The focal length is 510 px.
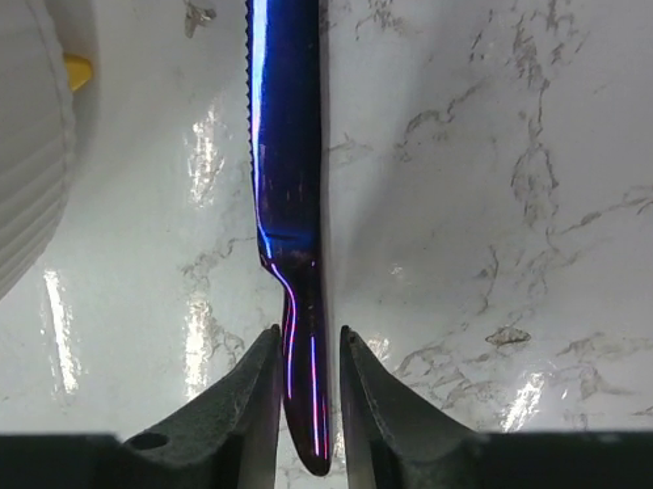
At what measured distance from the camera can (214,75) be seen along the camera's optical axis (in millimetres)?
133

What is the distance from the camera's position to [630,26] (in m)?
0.114

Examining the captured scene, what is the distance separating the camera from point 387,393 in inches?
3.75

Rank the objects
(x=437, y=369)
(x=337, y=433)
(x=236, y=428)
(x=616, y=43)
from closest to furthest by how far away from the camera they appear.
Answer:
(x=236, y=428), (x=616, y=43), (x=437, y=369), (x=337, y=433)

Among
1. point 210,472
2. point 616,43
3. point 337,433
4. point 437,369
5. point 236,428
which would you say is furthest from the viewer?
point 337,433

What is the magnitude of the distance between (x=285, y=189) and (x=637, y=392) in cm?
13.2

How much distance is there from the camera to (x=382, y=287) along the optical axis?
0.159 metres

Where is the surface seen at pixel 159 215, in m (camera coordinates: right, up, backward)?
(-0.052, 0.009, -0.158)

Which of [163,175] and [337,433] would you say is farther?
[337,433]

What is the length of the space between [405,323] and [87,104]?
0.376 feet

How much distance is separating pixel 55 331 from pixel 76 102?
0.095 metres

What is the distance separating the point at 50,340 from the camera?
196mm

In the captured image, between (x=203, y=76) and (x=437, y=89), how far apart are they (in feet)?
0.194

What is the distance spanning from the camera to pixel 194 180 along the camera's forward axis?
0.490 feet

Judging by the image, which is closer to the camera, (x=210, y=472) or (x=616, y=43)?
(x=210, y=472)

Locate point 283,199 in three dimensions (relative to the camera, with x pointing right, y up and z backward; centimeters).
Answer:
(-1.2, 1.2, -14.3)

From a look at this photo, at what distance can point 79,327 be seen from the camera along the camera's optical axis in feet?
0.621

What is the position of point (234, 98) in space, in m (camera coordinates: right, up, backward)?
(-0.024, 0.038, -0.135)

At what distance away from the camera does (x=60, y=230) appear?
166 mm

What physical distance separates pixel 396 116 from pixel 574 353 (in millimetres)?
95

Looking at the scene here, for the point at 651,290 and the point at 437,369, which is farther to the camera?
the point at 437,369

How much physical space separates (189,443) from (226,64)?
0.313 ft

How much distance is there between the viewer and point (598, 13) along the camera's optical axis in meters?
0.114
